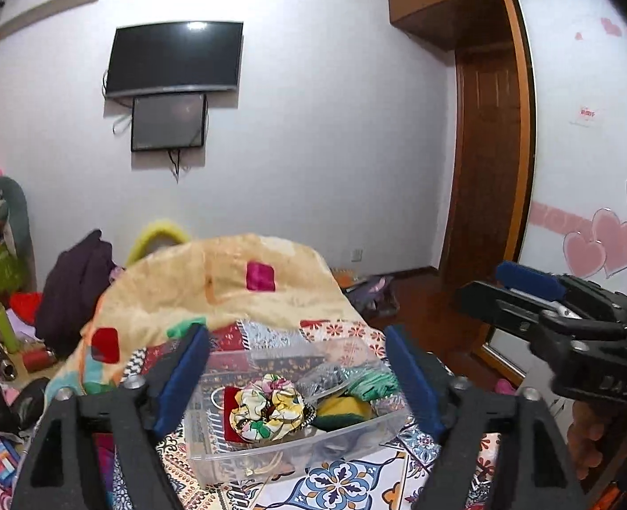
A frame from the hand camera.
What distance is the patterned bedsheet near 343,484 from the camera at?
222 millimetres

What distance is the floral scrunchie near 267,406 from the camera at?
260 millimetres

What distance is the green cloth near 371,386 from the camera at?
267 millimetres

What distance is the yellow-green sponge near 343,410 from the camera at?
263 millimetres

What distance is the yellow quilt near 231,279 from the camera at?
714 millimetres

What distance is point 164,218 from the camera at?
1327 millimetres

